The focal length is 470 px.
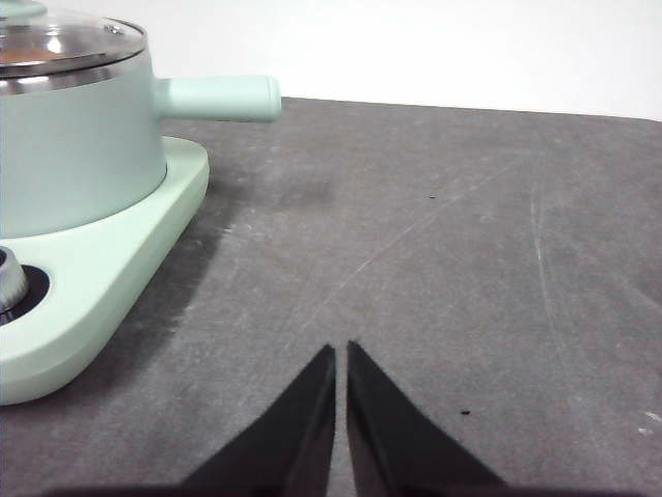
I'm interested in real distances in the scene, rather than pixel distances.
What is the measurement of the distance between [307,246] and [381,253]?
0.06 metres

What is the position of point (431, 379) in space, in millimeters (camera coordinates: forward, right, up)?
(267, 57, -75)

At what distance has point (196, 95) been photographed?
31.2 centimetres

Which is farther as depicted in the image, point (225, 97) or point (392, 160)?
point (392, 160)

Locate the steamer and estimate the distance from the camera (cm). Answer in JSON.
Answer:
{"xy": [77, 135], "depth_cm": 25.8}

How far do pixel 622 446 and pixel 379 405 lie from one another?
21.4 centimetres

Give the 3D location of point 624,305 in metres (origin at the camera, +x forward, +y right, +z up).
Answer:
(0.328, 0.207, -0.040)

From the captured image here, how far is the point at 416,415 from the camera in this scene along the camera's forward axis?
8.5 cm

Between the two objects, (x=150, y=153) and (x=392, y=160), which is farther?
(x=392, y=160)

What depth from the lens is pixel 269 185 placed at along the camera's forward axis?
459 millimetres

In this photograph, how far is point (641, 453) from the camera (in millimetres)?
232

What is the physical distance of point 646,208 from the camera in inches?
17.86

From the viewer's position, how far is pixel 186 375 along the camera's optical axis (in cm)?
26.2

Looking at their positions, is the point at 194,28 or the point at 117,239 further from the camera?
the point at 194,28

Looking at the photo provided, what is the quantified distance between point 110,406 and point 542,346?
9.86 inches

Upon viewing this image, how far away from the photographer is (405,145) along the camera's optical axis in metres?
0.56

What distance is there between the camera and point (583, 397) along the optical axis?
260 millimetres

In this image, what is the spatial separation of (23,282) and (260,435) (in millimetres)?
203
